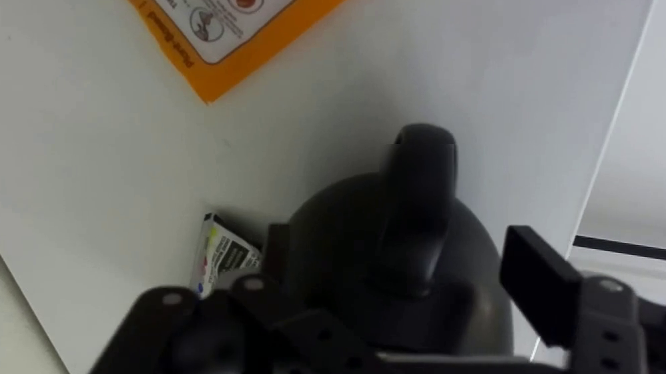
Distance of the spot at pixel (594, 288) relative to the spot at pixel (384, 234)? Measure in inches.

2.5

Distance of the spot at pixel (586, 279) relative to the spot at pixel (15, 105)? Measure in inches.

10.7

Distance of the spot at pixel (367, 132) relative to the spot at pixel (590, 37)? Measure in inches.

3.8

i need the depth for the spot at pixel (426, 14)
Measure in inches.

7.8

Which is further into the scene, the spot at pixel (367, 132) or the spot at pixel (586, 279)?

spot at pixel (367, 132)

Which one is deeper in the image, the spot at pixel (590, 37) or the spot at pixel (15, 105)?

spot at pixel (15, 105)

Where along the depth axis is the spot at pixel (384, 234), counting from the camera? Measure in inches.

6.5

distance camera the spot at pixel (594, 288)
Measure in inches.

4.8

